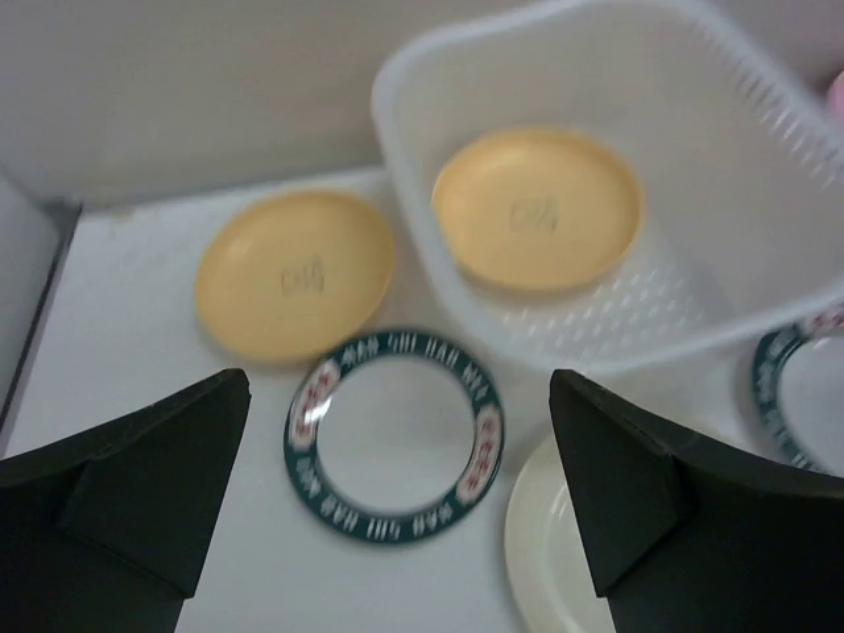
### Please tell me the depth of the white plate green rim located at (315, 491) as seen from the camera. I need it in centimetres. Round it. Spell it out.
forty centimetres

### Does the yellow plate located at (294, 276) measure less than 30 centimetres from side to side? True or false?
true

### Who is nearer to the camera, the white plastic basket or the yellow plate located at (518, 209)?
the white plastic basket

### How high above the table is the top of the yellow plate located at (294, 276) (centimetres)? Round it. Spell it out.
two centimetres

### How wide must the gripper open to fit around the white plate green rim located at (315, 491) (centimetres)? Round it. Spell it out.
eighteen centimetres

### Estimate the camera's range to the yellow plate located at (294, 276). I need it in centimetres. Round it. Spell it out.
fifty-two centimetres

